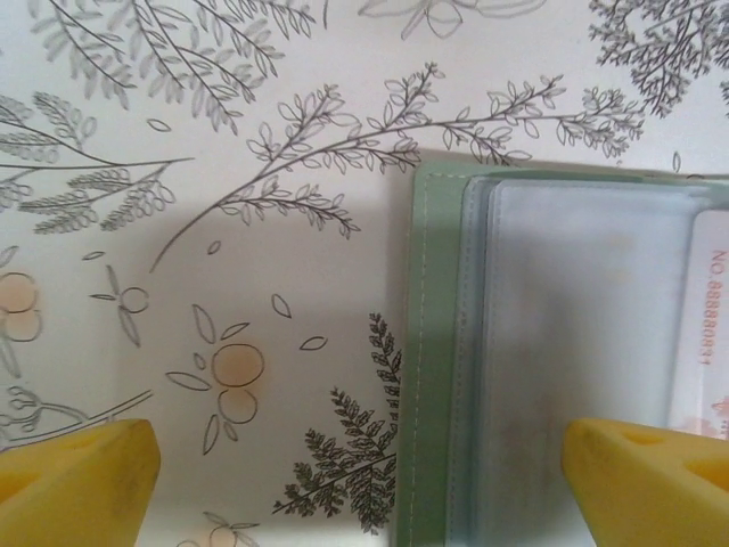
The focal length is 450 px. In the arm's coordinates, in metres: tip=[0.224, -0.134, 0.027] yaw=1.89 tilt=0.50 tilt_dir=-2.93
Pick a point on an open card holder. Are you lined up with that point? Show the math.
Open card holder: pixel (433, 342)
Going straight down, the gripper lands at: (372, 415)
Gap right in the picture: about 0.015 m
Gap up in the picture: about 0.018 m
Picture right, in the arm's axes = (cos(yaw), sin(yaw)) = (cos(1.89), sin(1.89)) = (-0.314, 0.949)
Picture up, in the arm's axes = (-sin(yaw), cos(yaw)) = (-0.949, -0.314)
Move = gap right * picture right + gap up * picture up = 0.015 * (-0.314, 0.949) + 0.018 * (-0.949, -0.314) = (-0.022, 0.009) m
Goal = tip + move = (0.224, -0.134) + (-0.022, 0.009) = (0.202, -0.125) m
Length of the move = sqrt((-0.022)^2 + 0.009^2) = 0.024 m
Lined up (within 0.02 m)? 0.024 >= 0.02, so no
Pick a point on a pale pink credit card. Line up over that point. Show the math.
Pale pink credit card: pixel (712, 331)
Going straight down, the gripper lands at: (372, 415)
Gap right in the picture: about 0.080 m
Gap up in the picture: about 0.020 m
Picture right, in the arm's axes = (cos(yaw), sin(yaw)) = (cos(1.89), sin(1.89)) = (-0.314, 0.949)
Picture up, in the arm's axes = (-sin(yaw), cos(yaw)) = (-0.949, -0.314)
Move = gap right * picture right + gap up * picture up = 0.080 * (-0.314, 0.949) + 0.020 * (-0.949, -0.314) = (-0.044, 0.070) m
Goal = tip + move = (0.224, -0.134) + (-0.044, 0.070) = (0.180, -0.064) m
Length of the move = sqrt((-0.044)^2 + 0.070^2) = 0.083 m
Lined up already (within 0.02 m)? 0.083 >= 0.02, so no
